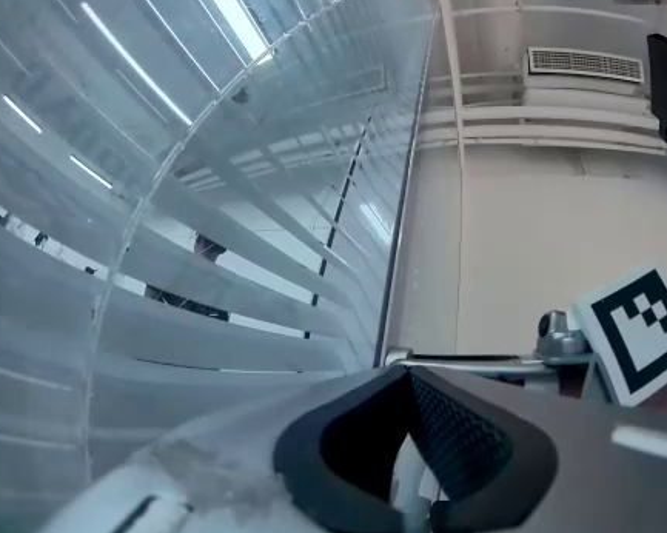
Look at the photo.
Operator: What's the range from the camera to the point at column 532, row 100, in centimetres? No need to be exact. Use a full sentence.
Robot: The depth of the point at column 532, row 100 is 87 cm.
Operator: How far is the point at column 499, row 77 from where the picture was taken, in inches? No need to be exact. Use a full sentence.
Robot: The range from the camera to the point at column 499, row 77 is 39 in.
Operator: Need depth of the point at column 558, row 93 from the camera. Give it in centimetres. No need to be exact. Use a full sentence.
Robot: The point at column 558, row 93 appears at a camera distance of 76 cm.
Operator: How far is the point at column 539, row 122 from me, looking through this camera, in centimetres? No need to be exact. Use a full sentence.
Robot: The point at column 539, row 122 appears at a camera distance of 93 cm.
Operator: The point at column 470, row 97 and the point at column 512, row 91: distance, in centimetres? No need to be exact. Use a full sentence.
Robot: A string stretched from the point at column 470, row 97 to the point at column 512, row 91 would measure 30 cm.
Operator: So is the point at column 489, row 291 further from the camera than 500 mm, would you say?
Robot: yep
